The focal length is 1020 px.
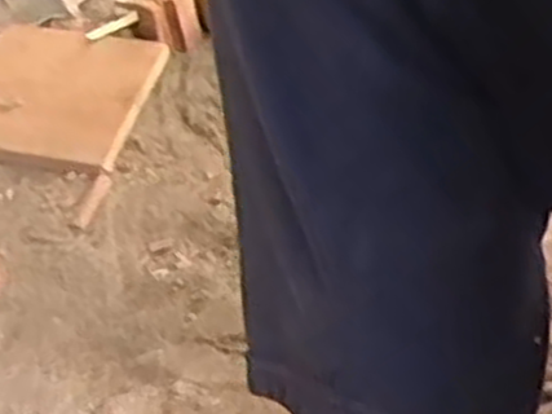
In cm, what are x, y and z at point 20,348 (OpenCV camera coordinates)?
(-15.4, 8.5, 62.5)

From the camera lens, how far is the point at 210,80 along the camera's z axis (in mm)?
773

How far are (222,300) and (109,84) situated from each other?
0.715 feet

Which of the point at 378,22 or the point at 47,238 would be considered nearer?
the point at 378,22

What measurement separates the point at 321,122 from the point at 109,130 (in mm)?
391

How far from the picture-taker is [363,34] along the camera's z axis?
372mm

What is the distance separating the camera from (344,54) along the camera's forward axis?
14.69 inches

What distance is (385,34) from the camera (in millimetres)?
371

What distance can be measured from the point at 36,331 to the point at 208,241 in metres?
0.121

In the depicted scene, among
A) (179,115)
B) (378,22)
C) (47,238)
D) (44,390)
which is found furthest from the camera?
(179,115)

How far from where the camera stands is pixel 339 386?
1.267 feet

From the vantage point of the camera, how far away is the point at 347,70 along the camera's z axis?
14.73 inches

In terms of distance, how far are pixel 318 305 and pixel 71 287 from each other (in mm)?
289

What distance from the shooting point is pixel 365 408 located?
0.376m

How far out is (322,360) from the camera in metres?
0.396

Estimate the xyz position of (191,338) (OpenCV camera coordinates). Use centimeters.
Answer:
(-5.0, 7.9, 61.9)

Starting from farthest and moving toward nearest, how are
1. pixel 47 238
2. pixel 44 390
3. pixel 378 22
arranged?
1. pixel 47 238
2. pixel 44 390
3. pixel 378 22

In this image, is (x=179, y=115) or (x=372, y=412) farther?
(x=179, y=115)

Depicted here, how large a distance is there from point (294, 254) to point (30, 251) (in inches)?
12.35

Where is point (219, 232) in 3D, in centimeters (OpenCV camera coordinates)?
(-3.7, 1.7, 67.7)

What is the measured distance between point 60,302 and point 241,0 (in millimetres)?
307

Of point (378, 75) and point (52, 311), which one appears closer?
point (378, 75)

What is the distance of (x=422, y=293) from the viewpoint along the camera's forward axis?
14.76 inches
